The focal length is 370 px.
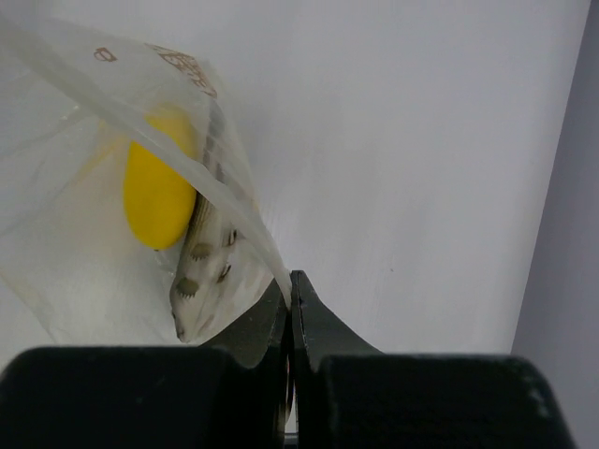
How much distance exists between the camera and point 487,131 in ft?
1.562

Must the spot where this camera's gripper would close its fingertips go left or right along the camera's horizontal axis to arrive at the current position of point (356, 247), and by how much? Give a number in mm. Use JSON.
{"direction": "right", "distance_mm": 69}

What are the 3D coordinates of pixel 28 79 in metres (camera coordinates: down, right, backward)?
(-0.122, -0.222, -0.297)

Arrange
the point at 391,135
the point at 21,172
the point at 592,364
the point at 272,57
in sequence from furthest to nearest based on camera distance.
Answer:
the point at 592,364
the point at 391,135
the point at 272,57
the point at 21,172

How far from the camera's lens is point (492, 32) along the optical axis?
46.6 centimetres

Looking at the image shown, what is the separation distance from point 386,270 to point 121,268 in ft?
0.938

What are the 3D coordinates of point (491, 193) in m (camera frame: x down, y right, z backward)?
(-0.046, 0.257, -0.487)

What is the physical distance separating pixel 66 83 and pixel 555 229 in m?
0.625

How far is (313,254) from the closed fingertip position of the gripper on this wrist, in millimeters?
254

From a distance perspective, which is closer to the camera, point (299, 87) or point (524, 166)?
point (299, 87)

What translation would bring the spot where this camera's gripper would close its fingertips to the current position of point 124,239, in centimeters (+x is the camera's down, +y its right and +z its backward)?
(-0.9, -15.3, -17.9)

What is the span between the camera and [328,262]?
1.342 ft

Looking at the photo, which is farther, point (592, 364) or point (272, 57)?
point (592, 364)

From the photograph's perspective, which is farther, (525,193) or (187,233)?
(525,193)

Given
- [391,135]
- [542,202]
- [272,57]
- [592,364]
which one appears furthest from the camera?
[542,202]

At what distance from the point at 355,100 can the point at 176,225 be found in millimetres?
241

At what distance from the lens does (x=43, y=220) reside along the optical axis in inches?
12.05

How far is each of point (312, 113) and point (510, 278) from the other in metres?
0.365

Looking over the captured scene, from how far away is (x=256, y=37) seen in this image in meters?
0.362

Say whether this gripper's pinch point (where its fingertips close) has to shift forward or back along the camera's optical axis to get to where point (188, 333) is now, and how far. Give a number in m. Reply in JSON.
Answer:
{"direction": "forward", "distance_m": 0.174}

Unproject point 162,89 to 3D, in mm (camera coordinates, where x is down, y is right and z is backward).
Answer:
(-124, -123, -326)

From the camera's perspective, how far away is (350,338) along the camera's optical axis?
83 millimetres

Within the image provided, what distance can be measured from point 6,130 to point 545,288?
2.173 feet

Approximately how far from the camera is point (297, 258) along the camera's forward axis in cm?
39.6

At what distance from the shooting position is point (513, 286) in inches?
20.33

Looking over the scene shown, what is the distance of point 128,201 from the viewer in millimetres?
283
